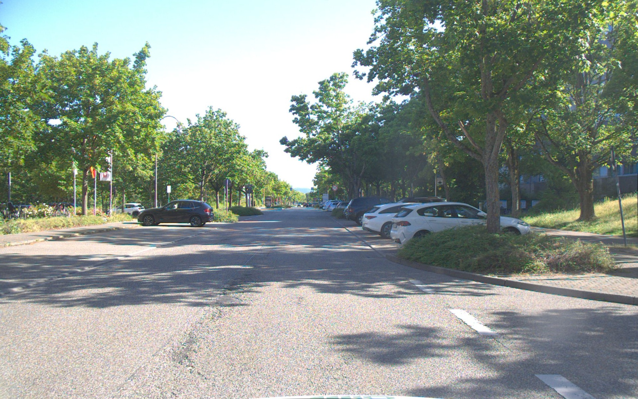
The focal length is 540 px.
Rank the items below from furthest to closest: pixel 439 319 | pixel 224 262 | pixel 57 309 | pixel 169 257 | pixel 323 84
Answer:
pixel 323 84, pixel 169 257, pixel 224 262, pixel 57 309, pixel 439 319

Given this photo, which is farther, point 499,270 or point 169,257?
point 169,257

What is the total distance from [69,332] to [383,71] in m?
10.2

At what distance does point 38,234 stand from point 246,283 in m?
15.8

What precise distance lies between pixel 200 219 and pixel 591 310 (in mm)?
26384

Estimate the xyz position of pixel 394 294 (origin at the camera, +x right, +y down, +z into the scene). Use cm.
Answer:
(120, 159, 913)

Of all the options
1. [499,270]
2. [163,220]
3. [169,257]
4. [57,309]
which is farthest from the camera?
[163,220]

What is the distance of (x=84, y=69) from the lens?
86.1 feet

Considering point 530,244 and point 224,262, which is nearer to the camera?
point 530,244

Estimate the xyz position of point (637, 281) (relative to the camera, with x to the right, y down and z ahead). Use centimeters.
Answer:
(586, 151, 1002)

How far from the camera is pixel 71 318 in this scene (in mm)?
7165

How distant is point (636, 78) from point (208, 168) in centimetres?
5212

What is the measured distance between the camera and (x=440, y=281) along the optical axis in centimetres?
1090

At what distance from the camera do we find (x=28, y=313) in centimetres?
755

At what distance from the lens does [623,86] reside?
14.9 metres

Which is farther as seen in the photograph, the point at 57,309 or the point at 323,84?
the point at 323,84

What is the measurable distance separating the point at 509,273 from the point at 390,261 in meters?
3.98

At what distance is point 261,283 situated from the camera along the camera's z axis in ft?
33.8

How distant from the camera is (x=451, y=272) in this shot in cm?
1186

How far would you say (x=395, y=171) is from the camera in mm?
69408

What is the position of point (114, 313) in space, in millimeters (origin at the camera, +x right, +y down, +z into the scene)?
(-2950, 1564, 7529)

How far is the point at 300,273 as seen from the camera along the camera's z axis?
11.7 m

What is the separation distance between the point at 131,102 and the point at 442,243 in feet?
68.7
